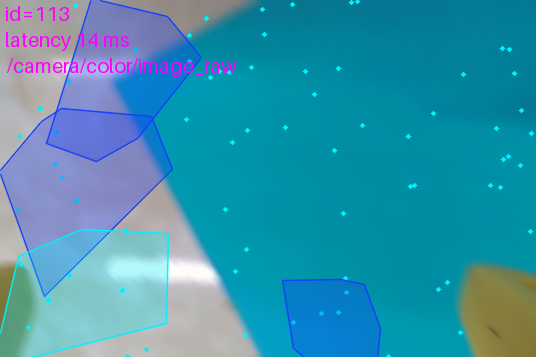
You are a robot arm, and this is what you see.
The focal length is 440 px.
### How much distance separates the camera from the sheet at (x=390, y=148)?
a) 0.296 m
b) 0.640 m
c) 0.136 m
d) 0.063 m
c) 0.136 m

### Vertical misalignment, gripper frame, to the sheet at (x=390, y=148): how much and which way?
Up by 0.005 m

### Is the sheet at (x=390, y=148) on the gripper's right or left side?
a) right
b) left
a) right

